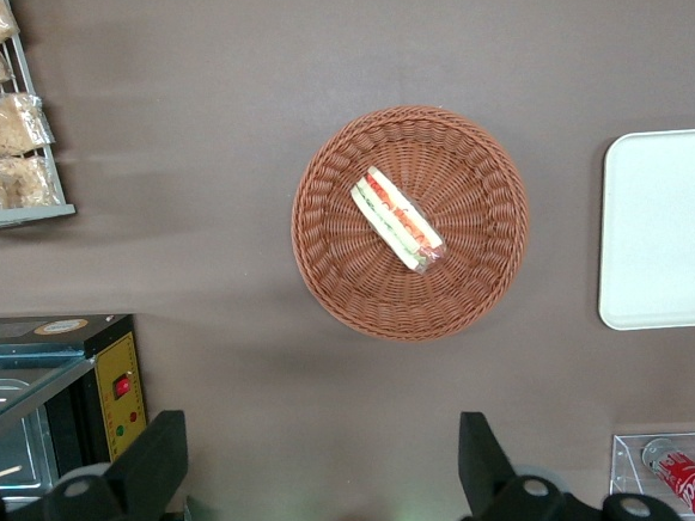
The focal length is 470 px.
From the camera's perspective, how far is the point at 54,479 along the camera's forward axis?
0.576 metres

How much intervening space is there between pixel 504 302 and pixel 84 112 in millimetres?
618

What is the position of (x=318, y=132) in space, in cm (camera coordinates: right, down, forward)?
(-3.7, -16.7, 60.8)

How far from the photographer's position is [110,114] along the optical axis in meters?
0.619

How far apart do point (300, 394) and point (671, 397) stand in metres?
0.539

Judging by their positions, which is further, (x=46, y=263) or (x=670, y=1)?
(x=46, y=263)

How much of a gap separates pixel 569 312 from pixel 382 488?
0.385 m

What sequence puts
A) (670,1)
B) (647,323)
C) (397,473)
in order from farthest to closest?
1. (397,473)
2. (647,323)
3. (670,1)

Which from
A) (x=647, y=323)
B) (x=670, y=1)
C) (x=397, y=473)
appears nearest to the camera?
(x=670, y=1)

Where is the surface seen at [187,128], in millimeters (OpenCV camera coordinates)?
(-209, -173, 616)

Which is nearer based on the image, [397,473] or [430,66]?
[430,66]

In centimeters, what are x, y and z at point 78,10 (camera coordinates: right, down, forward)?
(-33.7, -31.4, 59.7)

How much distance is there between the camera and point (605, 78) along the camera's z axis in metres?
0.576

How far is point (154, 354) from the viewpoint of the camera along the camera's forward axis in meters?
0.680

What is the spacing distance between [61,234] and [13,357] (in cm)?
17.9

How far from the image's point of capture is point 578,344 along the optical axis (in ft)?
2.109

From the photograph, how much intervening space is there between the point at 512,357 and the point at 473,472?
57.0 cm

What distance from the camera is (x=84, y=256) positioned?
65.7cm

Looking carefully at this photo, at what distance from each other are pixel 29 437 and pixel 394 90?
24.39 inches

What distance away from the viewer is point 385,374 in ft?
2.188

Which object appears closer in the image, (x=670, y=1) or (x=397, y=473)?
(x=670, y=1)

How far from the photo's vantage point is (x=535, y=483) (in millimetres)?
102

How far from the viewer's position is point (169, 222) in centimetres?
64.2
